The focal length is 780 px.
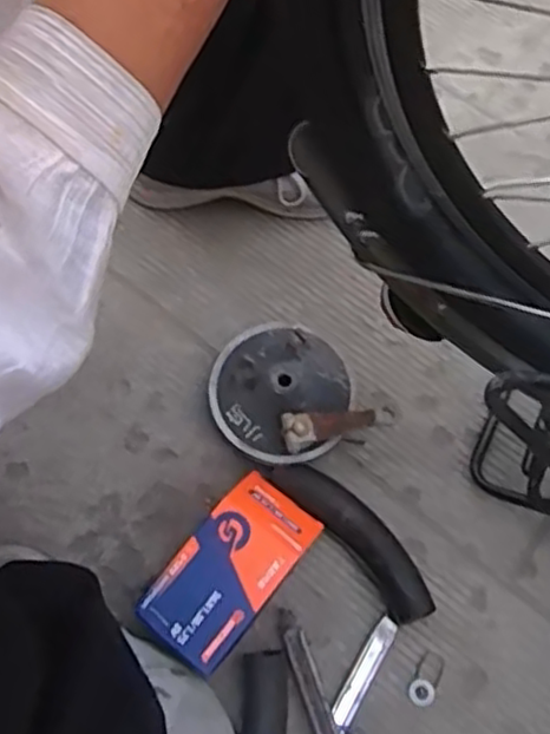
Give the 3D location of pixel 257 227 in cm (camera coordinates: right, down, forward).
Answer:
(-1.8, -14.1, 78.5)

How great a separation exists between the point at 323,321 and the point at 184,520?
0.231 m

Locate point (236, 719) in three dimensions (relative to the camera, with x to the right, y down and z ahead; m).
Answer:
(-0.031, 0.275, 0.617)

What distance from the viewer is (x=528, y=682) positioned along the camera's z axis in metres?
0.647

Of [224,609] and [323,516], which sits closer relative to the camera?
[224,609]

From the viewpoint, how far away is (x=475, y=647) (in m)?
0.653

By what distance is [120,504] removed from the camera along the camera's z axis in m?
0.681

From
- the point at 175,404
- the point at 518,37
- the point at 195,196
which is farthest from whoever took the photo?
the point at 518,37

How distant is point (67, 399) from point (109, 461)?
72 mm

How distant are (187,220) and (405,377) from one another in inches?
10.44

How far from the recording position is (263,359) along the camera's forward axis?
2.269 feet

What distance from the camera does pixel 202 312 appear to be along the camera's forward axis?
74.9cm

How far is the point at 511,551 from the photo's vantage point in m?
0.684

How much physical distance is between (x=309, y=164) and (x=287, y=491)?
0.290 m

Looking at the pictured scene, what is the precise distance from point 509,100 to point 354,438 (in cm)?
42.5

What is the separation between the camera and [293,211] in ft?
2.583

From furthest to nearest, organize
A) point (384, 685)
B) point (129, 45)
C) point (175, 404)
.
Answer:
1. point (175, 404)
2. point (384, 685)
3. point (129, 45)

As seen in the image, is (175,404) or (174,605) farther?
(175,404)

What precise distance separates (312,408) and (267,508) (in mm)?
92

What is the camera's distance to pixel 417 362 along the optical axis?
2.435 feet

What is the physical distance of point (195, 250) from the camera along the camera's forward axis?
771 mm

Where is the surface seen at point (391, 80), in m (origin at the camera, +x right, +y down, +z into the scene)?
(0.063, -0.158, 0.433)

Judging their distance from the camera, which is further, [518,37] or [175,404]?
[518,37]
